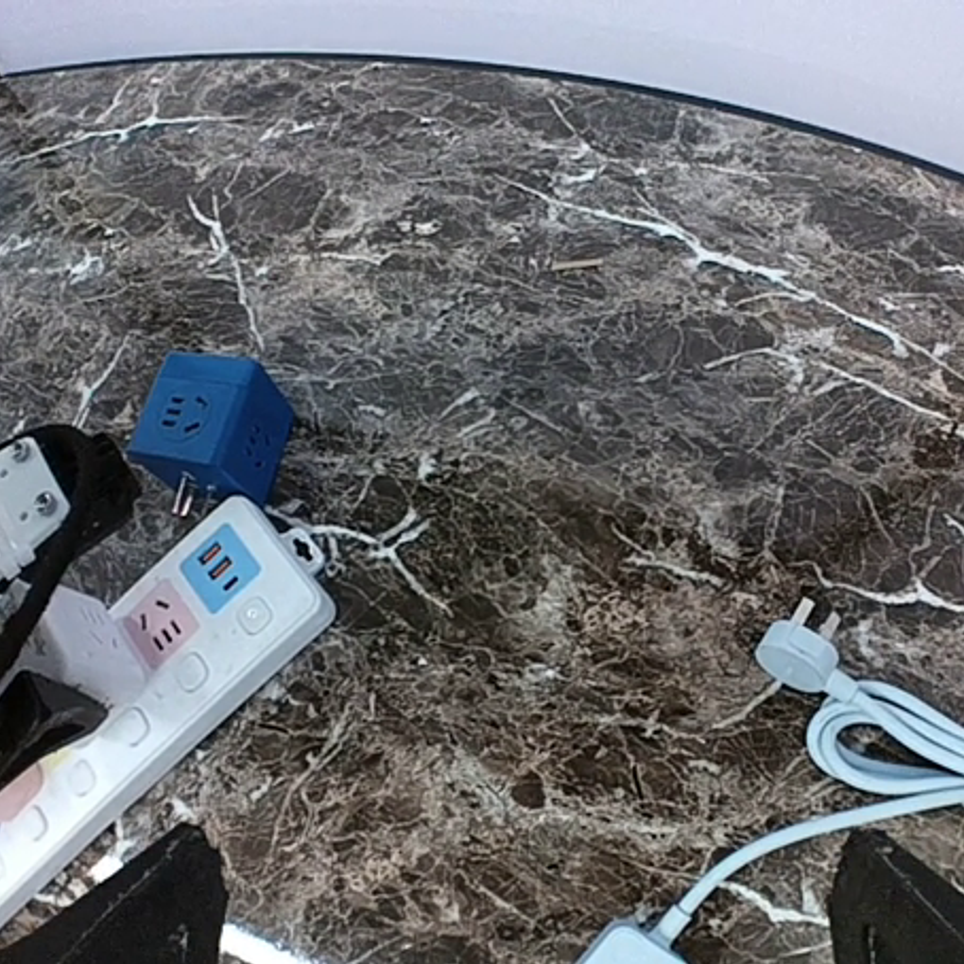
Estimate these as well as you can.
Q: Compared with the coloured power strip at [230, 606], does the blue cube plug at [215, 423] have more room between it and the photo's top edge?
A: no
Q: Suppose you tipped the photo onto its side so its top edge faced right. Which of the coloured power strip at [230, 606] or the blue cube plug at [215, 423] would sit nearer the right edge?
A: the blue cube plug
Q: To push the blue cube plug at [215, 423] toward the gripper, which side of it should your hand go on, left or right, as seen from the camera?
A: left
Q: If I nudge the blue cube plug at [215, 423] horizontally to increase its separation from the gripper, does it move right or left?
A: left
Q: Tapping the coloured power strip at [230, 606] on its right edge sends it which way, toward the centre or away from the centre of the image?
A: away from the centre
